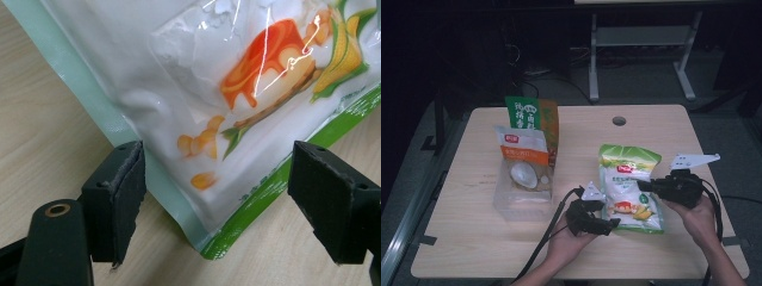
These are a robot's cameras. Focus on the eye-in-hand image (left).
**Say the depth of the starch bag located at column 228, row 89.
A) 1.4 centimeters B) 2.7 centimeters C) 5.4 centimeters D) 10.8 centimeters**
D

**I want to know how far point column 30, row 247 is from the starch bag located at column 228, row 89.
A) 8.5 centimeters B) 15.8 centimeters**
A

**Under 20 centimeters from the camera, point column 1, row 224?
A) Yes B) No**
A

